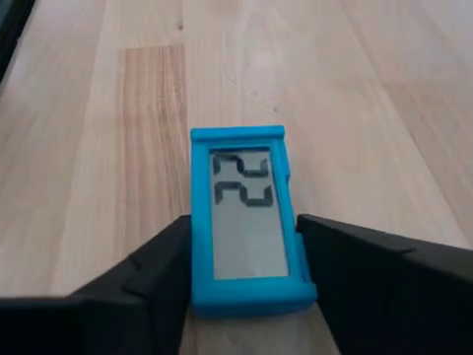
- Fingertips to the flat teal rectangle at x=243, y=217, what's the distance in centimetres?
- roughly 1.1 cm
